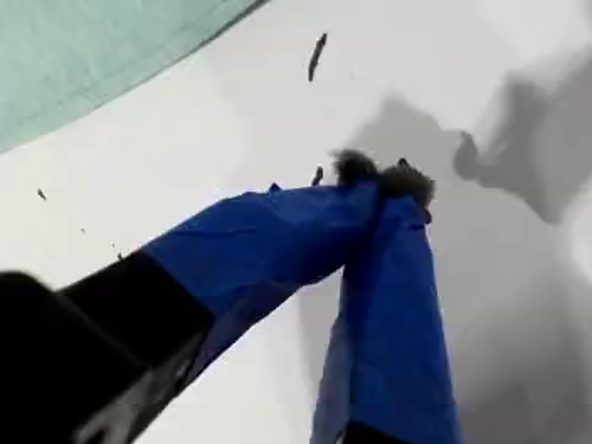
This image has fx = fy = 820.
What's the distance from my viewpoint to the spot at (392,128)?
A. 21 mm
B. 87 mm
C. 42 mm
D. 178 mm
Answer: D
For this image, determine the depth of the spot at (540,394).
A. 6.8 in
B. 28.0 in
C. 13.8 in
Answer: A
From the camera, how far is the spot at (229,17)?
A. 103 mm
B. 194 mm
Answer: B
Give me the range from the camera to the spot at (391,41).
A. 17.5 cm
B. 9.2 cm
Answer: A
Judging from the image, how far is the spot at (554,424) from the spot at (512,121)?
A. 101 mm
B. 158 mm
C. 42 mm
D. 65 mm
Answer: D
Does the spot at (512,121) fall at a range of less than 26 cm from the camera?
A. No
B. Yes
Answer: B
